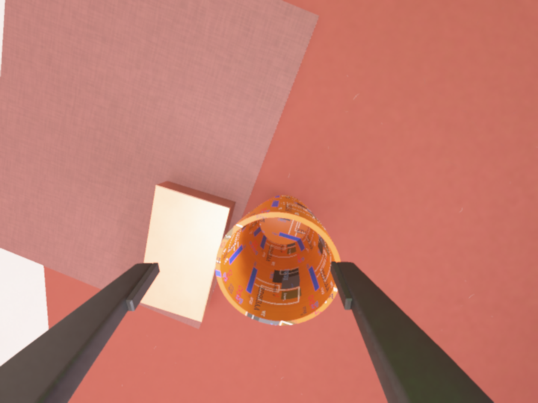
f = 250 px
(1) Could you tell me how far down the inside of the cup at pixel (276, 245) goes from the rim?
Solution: 8.7 centimetres
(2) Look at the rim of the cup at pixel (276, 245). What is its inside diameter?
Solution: 6.8 centimetres
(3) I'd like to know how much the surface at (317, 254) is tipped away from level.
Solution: 82 degrees
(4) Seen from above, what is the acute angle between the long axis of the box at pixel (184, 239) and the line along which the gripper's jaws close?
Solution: 74 degrees
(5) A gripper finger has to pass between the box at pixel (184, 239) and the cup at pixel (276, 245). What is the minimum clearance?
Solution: 2.0 centimetres
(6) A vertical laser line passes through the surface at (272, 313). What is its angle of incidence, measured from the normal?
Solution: 86 degrees
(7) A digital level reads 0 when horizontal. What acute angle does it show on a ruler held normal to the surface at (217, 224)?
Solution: 90 degrees
